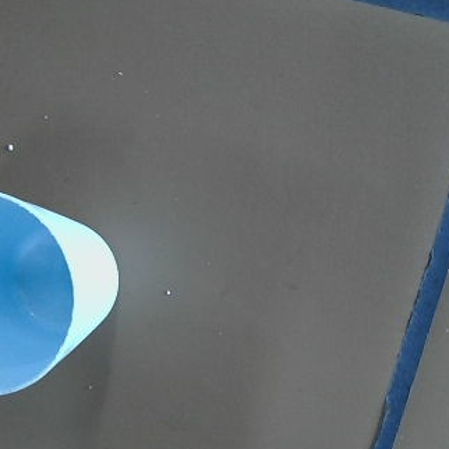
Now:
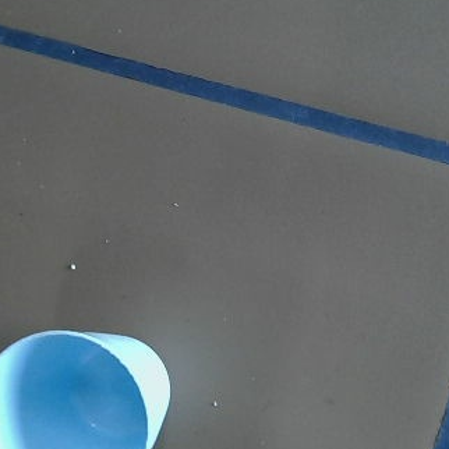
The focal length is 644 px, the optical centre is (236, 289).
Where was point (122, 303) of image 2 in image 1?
[65, 185]
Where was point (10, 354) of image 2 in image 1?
out of view
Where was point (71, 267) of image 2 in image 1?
[9, 148]
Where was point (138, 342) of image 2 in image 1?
[83, 226]
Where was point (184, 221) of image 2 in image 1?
[130, 91]
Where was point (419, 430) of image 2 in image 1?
[389, 314]
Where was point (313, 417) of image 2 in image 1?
[274, 304]
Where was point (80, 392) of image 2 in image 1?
[23, 283]
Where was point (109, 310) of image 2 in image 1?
[52, 193]
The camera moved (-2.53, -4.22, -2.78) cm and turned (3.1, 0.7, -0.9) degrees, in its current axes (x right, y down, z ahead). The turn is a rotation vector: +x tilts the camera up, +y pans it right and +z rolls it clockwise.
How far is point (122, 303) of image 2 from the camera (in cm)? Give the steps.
Match in image 1: (65, 185)
Lens distortion: small
Without the rotation = (65, 185) rotated by (-3.1, -0.7, 0.9) degrees = (59, 217)
Parallax in y = 217 − 303 = -86 px
Pixels from centre = 217 − 289 = -72 px
Depth = (focal length × move down − pixels from centre × move ahead) ÷ parallax = (644 × (-4.22) − (-72) × (-2.78)) ÷ (-86) = (-2717.68 − 200.16) ÷ (-86) = -2917.84 ÷ (-86) = 33.9 cm
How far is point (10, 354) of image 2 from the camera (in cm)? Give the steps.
Match in image 1: out of view, so can't triangulate
Depth ≈ 26.4 cm
